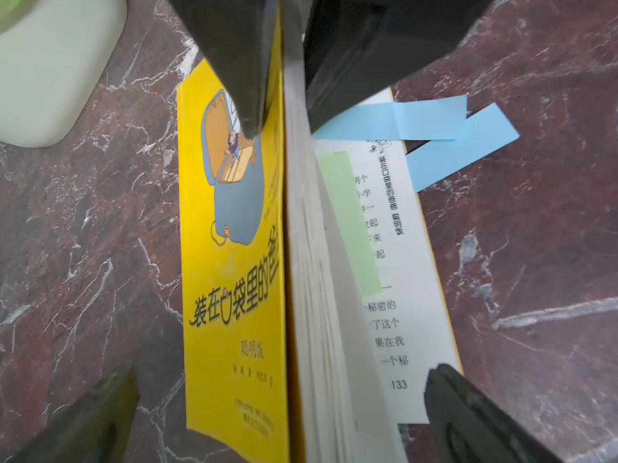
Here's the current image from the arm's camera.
how do i move the hand so it points straight at the green sticky note at (350,222), left/right and up/down
Roughly is fine. Say it as you would aloud.

Thirty-nine millimetres to the right, four millimetres up.

Could you estimate how far the book at (232,264) is from the fingertips of the gripper? Roughly is fine. Say it as you would aloud.

Seventy-one millimetres.

find the forward offset of the green sticky note at (350,222) from the fingertips along the approach axis
Roughly is fine. Say it as you would aloud.

Eighty-four millimetres.

